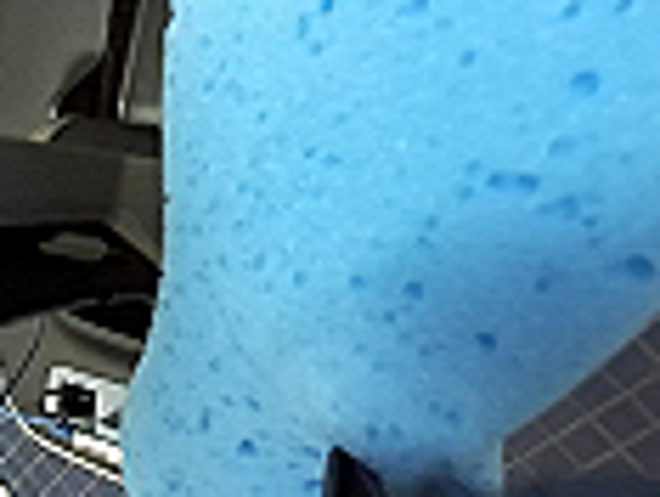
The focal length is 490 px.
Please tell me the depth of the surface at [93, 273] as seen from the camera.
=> I'd estimate 22.9 cm.
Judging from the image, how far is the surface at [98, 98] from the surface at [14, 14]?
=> My estimate is 10.7 cm.
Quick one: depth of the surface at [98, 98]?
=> Its depth is about 41.1 cm.
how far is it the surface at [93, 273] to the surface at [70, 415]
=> Just about 25.9 cm.
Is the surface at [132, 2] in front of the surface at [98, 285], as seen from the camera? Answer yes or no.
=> No.
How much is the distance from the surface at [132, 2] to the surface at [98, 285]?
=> Just about 30.5 cm.
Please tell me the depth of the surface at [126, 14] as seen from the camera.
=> 41.5 cm, roughly.
